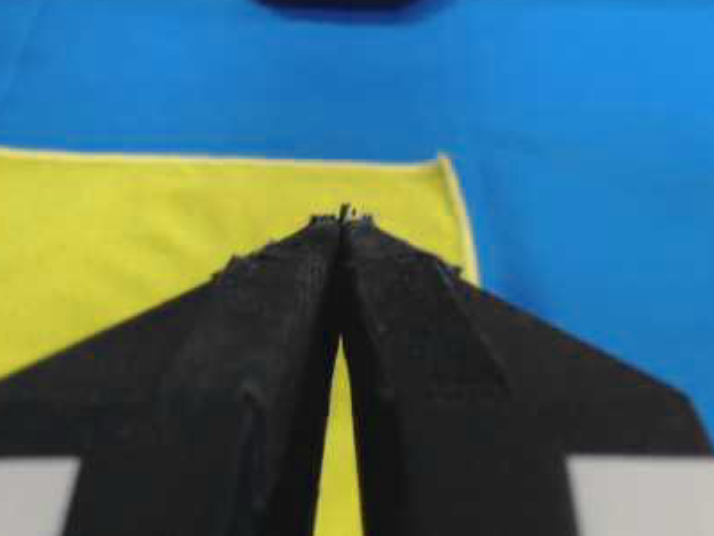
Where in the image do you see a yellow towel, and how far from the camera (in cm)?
(86, 272), 51.9 cm
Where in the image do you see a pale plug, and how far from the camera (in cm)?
Not in frame.
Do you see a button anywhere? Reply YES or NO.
NO.
